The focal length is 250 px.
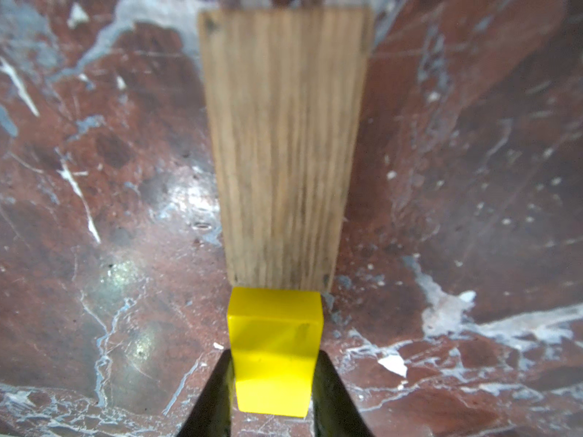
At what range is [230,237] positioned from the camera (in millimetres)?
62

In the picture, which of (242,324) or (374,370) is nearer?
(242,324)

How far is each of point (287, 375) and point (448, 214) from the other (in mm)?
73

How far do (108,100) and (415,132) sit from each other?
78mm

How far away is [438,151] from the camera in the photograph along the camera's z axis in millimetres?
66

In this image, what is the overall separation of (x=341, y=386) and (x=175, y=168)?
0.078m

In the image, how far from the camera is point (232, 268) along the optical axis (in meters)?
0.067

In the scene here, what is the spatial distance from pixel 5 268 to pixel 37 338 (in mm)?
44

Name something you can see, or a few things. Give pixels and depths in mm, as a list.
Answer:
- brown wooden block (287, 151): 51 mm

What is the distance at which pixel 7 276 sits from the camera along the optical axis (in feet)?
0.298

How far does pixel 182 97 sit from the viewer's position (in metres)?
0.059

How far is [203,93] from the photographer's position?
0.193 ft

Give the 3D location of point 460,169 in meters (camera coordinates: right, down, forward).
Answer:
(0.044, -0.012, 0.068)

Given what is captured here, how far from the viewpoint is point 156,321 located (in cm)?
10.2

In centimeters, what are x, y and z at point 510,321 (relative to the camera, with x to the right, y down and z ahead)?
(8.0, 3.5, 9.6)

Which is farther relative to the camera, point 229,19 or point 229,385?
point 229,385

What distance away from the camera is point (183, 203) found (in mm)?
74
